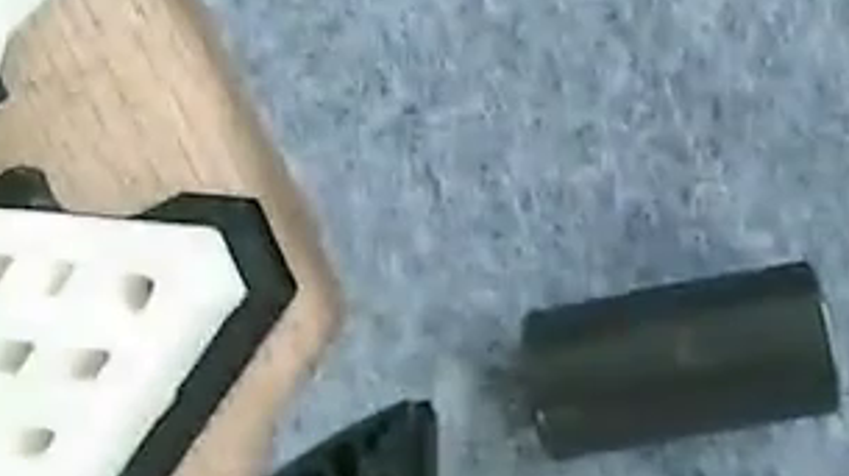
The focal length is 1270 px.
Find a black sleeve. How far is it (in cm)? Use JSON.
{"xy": [683, 354], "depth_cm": 13.8}
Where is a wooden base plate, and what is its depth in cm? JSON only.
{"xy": [171, 143], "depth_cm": 16.1}
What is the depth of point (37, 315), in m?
0.141
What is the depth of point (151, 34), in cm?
16.1
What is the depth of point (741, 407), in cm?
13.9
